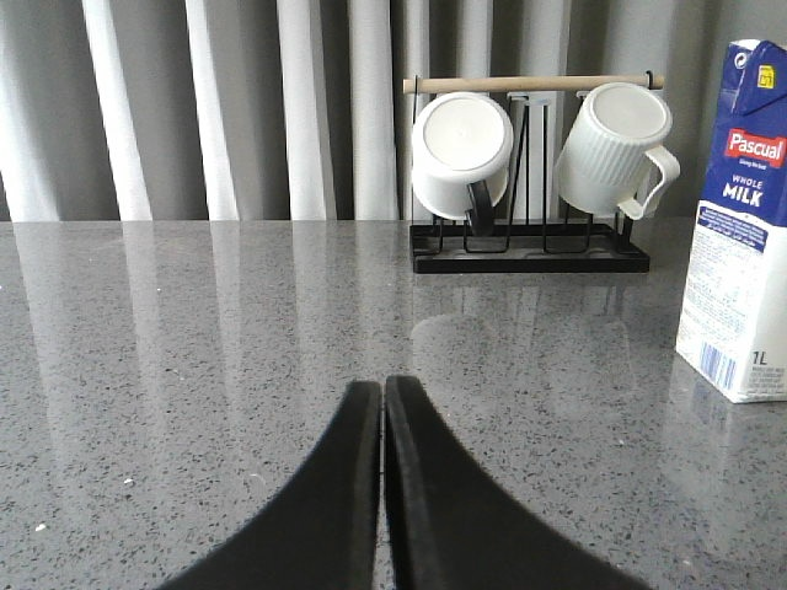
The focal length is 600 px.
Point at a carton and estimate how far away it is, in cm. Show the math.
Pixel: (733, 316)
Opposite edges: (731, 44), (731, 400)
Size in pixels = 400 - 44 = 356 px
Real size ≈ 20.8 cm
Distance from the camera = focal length · real size / size in pixels = 600 · 20.8 / 356 = 35.1 cm
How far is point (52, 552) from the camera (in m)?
0.26
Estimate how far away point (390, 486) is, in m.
0.09
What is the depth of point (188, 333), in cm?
45.9
